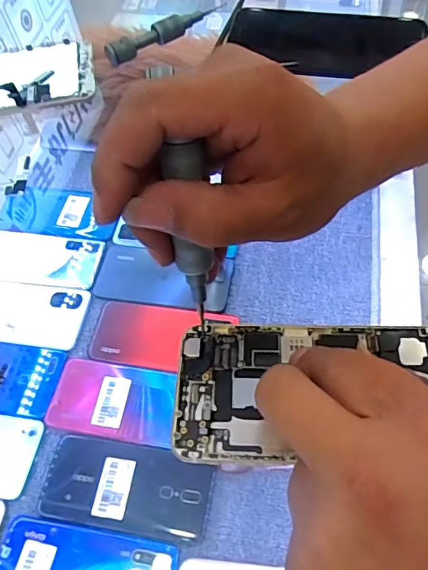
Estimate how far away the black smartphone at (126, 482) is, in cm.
46.4
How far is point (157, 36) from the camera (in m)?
0.385
